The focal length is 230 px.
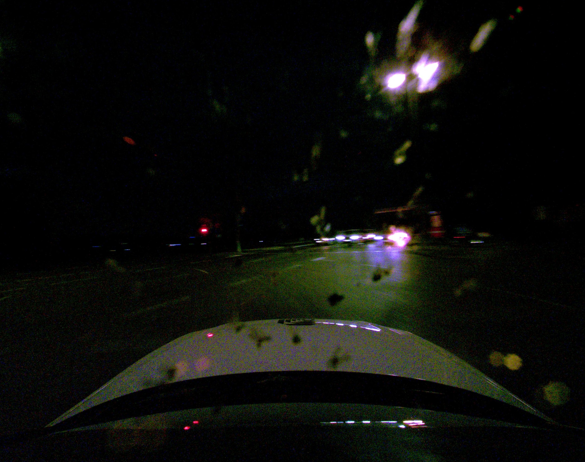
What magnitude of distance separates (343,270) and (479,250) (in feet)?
29.0

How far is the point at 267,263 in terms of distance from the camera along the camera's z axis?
12.1 m

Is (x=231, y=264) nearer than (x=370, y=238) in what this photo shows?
Yes

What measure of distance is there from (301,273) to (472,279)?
5222 mm

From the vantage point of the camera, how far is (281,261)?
13.0 meters

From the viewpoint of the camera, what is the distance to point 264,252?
61.4ft

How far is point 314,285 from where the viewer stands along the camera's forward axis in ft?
21.8

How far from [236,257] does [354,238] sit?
12316mm

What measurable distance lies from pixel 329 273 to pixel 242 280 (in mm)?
3079

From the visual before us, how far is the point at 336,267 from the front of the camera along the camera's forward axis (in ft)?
31.9

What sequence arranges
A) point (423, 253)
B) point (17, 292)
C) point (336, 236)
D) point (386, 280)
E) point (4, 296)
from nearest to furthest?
point (386, 280)
point (4, 296)
point (17, 292)
point (423, 253)
point (336, 236)

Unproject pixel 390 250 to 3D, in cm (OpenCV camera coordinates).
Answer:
(682, 134, 1580)

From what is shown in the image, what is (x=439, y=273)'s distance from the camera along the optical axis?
23.8 feet

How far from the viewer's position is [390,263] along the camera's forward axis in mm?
9836

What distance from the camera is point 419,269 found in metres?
8.16

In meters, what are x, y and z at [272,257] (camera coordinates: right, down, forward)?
(-1.37, 1.74, 15.36)

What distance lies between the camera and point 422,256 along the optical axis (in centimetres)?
1173

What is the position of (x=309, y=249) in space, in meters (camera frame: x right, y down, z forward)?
(1.53, 1.60, 20.05)

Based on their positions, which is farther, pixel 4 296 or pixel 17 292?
pixel 17 292

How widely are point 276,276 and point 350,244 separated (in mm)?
18429

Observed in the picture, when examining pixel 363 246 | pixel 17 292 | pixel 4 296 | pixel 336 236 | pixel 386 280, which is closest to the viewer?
pixel 386 280

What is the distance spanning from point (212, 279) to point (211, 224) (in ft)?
44.4
